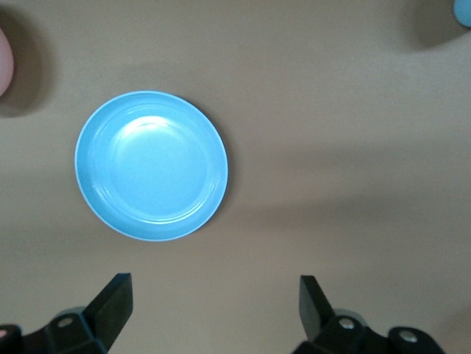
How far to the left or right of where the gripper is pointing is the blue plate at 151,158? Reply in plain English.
To line the gripper up with the blue plate at 151,158, it needs to move 10.4 cm left.
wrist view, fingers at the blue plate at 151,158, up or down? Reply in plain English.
Judging by the wrist camera, the tool tip reaches alignment with the blue plate at 151,158 by moving up.
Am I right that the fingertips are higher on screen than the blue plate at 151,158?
No.
